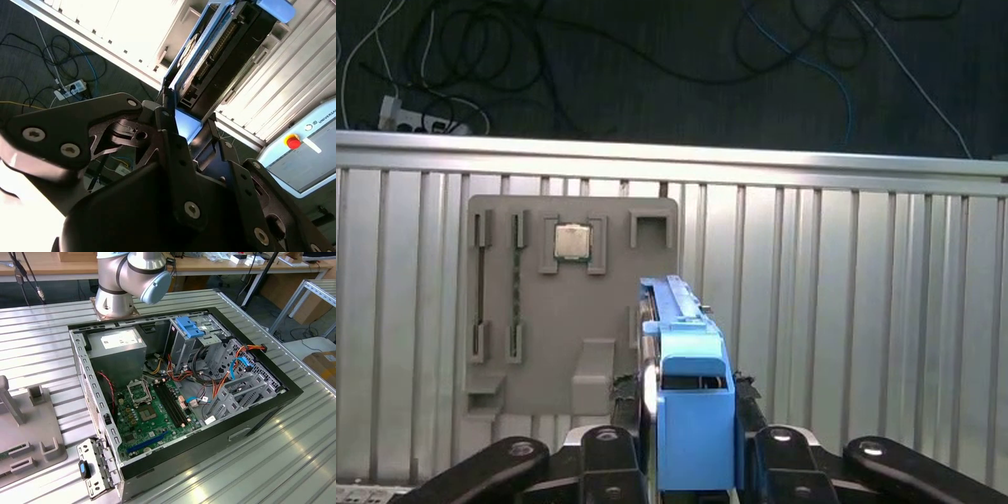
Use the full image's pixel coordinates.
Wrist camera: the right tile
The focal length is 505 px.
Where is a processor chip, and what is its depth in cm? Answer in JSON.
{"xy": [571, 240], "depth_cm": 48.4}
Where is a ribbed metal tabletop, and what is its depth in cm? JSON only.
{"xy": [857, 282], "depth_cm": 51.5}
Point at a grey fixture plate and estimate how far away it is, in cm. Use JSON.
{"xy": [533, 330], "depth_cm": 49.5}
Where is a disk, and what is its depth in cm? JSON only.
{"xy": [688, 401], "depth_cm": 13.3}
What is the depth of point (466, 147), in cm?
49.8
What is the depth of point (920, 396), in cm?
51.7
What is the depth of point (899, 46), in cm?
132.6
